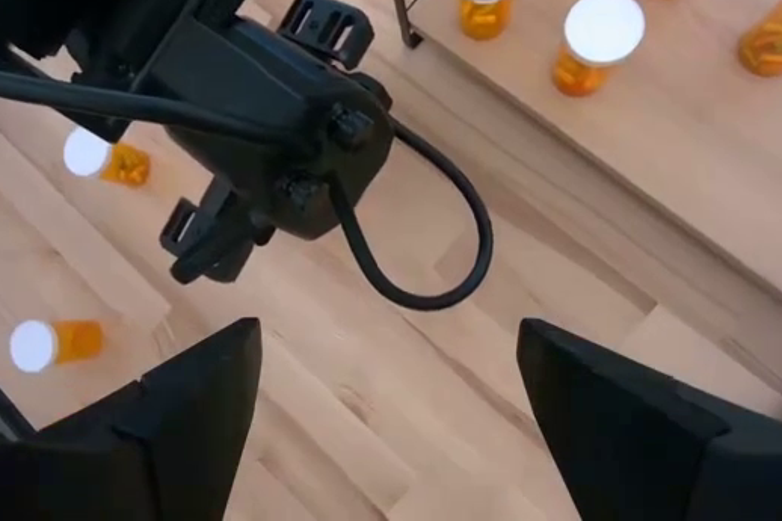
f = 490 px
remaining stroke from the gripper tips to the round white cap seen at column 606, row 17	23.3 cm.
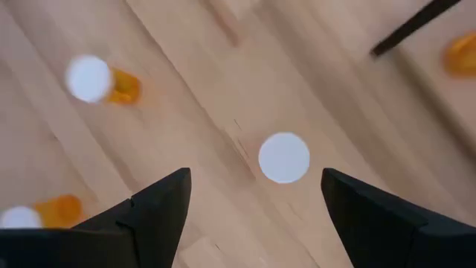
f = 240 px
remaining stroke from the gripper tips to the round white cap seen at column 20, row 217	11.0 cm.
